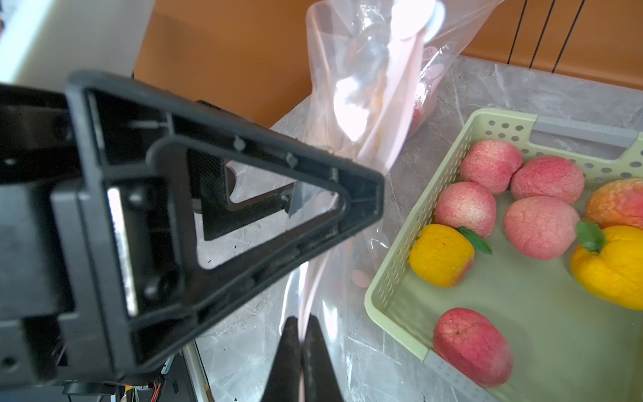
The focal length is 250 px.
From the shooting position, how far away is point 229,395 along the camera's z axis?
1.048ft

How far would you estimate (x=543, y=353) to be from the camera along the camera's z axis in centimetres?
26.7

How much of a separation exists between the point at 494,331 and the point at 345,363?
158 mm

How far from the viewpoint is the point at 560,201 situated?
0.28 m

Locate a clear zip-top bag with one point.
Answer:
[363, 124]

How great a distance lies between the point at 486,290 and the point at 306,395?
310mm

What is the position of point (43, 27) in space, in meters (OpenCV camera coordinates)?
(-0.079, -0.046, 0.062)

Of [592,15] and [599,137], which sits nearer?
[599,137]

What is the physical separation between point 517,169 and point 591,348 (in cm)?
17.9

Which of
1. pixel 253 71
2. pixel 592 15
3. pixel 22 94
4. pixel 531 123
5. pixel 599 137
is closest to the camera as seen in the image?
pixel 22 94

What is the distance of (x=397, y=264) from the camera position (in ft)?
0.96

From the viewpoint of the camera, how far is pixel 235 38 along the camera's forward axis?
484 mm

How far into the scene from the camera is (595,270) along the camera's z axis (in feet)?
0.82

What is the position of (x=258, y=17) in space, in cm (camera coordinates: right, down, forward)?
(-13.3, -35.7, 49.4)

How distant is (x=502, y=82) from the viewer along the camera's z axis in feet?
1.54

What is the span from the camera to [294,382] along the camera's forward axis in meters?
0.07

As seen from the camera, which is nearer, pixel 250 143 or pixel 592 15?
pixel 250 143

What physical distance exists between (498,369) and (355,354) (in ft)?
0.46

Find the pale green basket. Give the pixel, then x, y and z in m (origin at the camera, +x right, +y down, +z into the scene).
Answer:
(389, 278), at (0.074, 0.080, 0.290)
